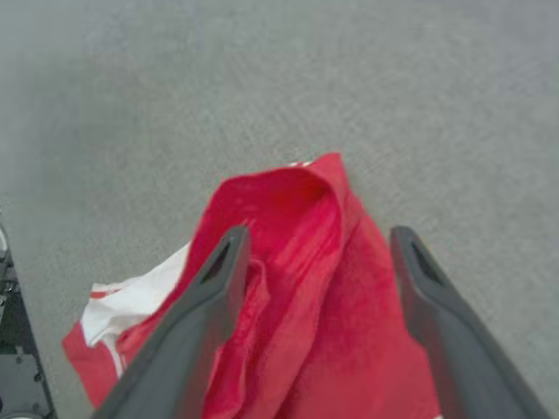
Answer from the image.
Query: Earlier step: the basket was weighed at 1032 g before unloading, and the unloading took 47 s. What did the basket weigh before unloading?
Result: The basket weighed 1032 g before unloading.
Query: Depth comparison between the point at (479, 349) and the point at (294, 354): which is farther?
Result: the point at (294, 354)
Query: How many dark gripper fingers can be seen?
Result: Two fingers
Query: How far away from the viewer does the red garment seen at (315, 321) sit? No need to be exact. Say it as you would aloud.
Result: seventeen centimetres
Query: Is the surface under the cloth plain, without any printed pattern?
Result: Yes, the surface is plain.
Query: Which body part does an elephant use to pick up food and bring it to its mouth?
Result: An elephant uses its trunk to pick up food.
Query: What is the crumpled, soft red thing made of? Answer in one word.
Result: Fabric
